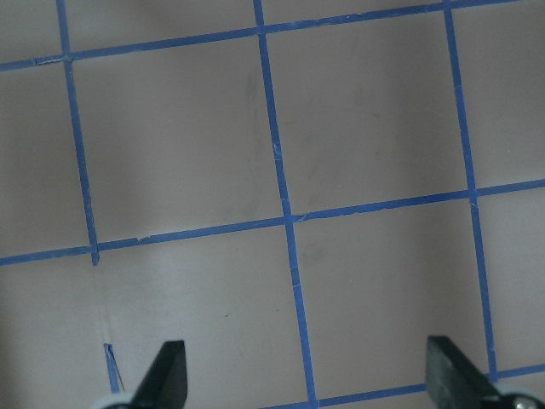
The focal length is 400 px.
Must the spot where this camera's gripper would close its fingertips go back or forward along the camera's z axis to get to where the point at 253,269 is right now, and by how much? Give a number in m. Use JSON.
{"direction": "forward", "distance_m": 0.342}

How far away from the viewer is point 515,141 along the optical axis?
50.4cm

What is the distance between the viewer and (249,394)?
507mm

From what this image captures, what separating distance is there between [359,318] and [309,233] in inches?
4.97

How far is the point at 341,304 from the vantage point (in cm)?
50.6

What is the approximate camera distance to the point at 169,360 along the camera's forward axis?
0.129 metres

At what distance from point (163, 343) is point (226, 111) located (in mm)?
304

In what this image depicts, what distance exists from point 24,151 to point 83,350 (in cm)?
26.1

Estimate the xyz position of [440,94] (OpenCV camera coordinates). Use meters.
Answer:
(0.210, -0.139, 0.500)

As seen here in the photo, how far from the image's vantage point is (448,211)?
19.87 inches

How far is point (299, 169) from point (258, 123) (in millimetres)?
76

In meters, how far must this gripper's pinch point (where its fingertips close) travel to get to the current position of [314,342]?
0.369

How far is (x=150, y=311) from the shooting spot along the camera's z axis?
1.644 ft

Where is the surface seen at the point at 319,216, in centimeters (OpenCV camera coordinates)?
(5.8, 1.5, 50.2)

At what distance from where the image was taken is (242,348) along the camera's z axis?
1.656ft

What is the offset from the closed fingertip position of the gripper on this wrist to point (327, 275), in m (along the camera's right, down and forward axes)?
(0.056, 0.033, 0.344)

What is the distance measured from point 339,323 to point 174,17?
436mm

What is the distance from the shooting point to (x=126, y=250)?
498 mm

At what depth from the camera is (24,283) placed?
497 millimetres

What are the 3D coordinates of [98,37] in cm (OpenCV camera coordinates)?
(-21.8, -20.7, 48.9)

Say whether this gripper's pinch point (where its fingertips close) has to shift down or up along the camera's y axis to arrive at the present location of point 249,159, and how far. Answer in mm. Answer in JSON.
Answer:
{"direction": "up", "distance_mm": 114}

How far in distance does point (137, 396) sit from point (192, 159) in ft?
1.332
